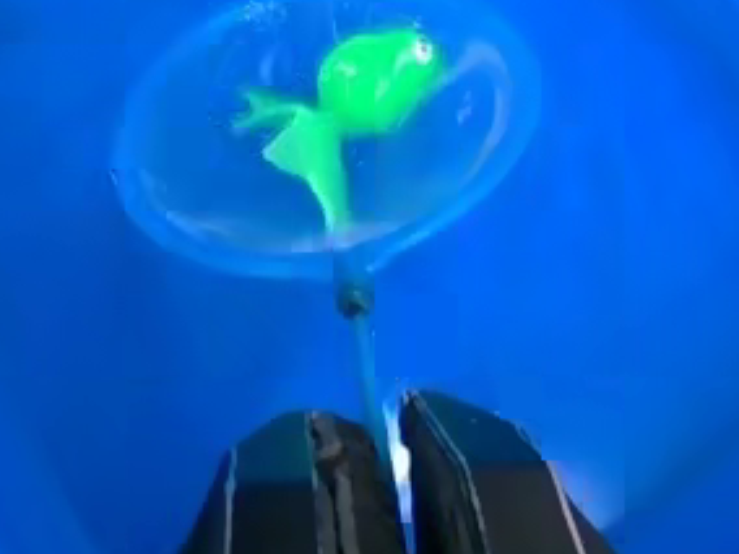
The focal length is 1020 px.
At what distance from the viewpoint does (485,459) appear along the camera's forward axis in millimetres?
76

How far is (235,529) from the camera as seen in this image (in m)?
0.069

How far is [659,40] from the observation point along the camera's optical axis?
0.225 m

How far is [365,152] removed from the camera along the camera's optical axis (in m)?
0.198

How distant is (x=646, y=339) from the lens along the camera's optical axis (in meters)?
0.192

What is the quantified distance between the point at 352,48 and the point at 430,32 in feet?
0.089

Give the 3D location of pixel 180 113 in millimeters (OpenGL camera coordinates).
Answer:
(-36, 31, -193)

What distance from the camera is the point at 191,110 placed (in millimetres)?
193

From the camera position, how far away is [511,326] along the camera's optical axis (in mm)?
189

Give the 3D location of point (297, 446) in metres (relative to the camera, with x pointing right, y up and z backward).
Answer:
(-0.006, -0.013, -0.079)

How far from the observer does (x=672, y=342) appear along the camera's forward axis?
0.192 m
